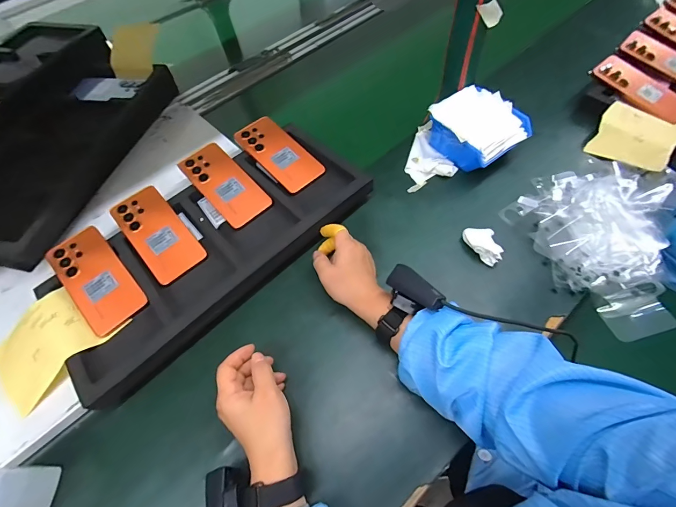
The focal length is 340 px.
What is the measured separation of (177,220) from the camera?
1.776ft

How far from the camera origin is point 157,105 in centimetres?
73.1

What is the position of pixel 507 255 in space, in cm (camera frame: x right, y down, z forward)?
(25.5, 0.3, 50.8)

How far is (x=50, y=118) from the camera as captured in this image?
2.185ft

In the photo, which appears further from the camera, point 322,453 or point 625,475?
point 322,453

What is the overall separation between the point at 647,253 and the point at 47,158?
0.960 m

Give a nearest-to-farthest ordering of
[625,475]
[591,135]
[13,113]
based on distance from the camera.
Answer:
[625,475], [591,135], [13,113]

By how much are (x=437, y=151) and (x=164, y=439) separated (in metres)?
0.617

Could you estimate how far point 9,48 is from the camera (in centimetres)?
80.2

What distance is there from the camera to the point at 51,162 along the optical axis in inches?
22.96

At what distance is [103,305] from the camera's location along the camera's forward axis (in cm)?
48.1

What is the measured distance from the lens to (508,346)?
35.3cm

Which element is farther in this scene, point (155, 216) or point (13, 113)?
point (13, 113)

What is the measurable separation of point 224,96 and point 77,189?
391 millimetres

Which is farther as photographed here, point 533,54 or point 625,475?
point 533,54

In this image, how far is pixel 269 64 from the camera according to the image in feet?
2.767

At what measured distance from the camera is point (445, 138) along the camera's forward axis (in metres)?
0.587

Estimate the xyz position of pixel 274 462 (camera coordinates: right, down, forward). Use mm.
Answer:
(-64, 213, 350)

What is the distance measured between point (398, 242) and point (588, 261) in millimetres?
268

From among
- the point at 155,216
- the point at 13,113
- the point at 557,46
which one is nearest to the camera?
the point at 155,216

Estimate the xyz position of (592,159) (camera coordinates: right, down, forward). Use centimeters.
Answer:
(44.2, -16.3, 58.2)

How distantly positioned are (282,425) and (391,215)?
356 mm

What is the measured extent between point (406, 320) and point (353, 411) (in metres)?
0.128
